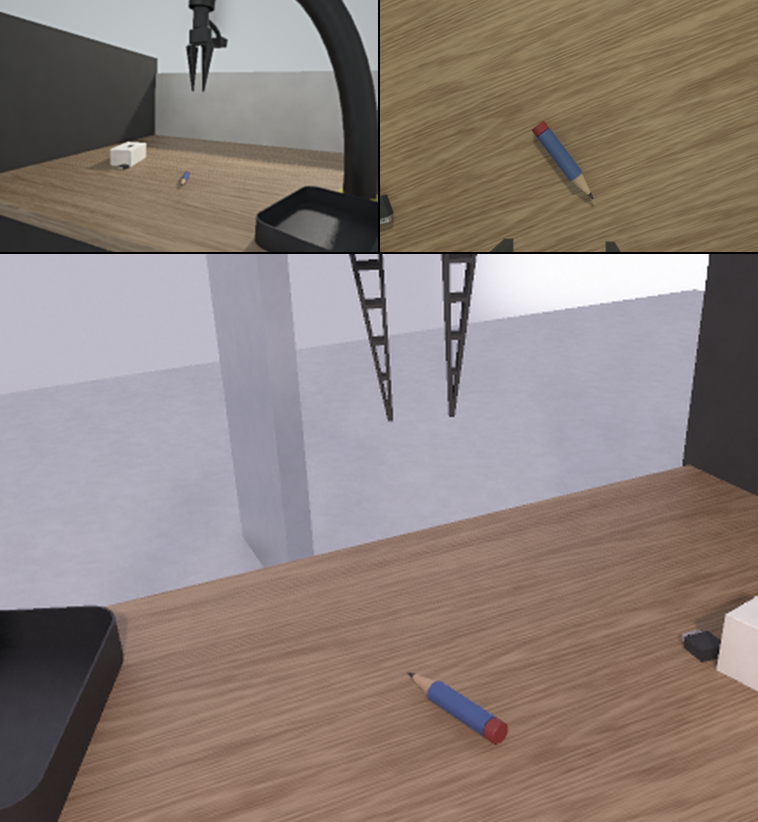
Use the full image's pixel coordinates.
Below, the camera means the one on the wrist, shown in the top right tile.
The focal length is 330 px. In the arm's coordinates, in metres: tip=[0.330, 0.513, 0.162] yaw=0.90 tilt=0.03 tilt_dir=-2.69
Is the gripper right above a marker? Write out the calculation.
Marker: pixel (560, 156)
Where the gripper would land: (584, 142)
Error right in the picture ≈ -0.025 m
Error up in the picture ≈ -0.013 m
Picture right, in the arm's axes = (cos(yaw), sin(yaw)) = (cos(0.90), sin(0.90)) = (0.622, 0.783)
Picture up, in the arm's axes = (-sin(yaw), cos(yaw)) = (-0.783, 0.622)
Move = error right × picture right + error up × picture up = -0.025 × (0.622, 0.783) + (-0.013) × (-0.783, 0.622) = (-0.005, -0.028) m
New position = tip + move = (0.330, 0.513) + (-0.005, -0.028) = (0.325, 0.485) m
Distance to move = √((-0.005)² + (-0.028)²) = 0.028 m
Lined up (within 0.02 m)? 0.028 ≥ 0.02, so no
